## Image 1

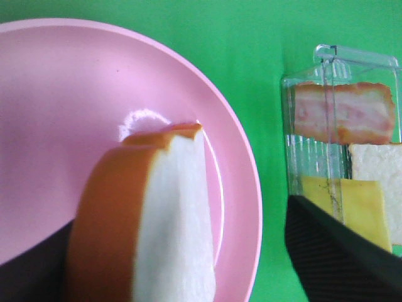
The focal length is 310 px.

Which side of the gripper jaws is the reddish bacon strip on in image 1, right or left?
right

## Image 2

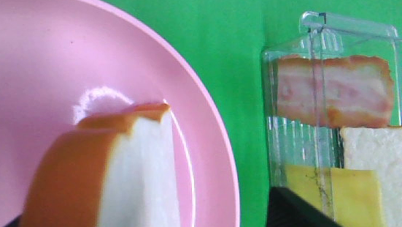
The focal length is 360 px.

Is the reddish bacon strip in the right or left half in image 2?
right

